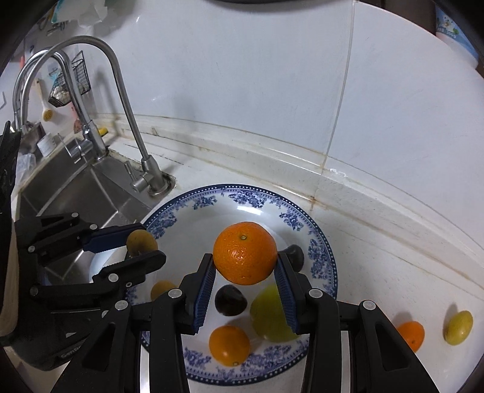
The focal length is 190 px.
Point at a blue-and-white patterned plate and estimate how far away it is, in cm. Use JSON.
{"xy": [321, 242], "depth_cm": 18.3}
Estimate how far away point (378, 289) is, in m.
0.153
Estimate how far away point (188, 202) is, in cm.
22.1
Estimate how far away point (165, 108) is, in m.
0.272
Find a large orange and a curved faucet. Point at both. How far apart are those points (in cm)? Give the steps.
Large orange: pixel (245, 252), depth ≈ 10.1 cm
Curved faucet: pixel (145, 169), depth ≈ 23.8 cm
Offset in the image plane ≈ 16.4 cm
Depth offset = 23.8 − 10.1 = 13.7 cm
Straight-line distance = √(offset in the image plane² + depth offset²) = √(16.4² + 13.7²) = 21.4 cm
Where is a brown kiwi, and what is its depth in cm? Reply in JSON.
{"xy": [141, 241], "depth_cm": 12.7}
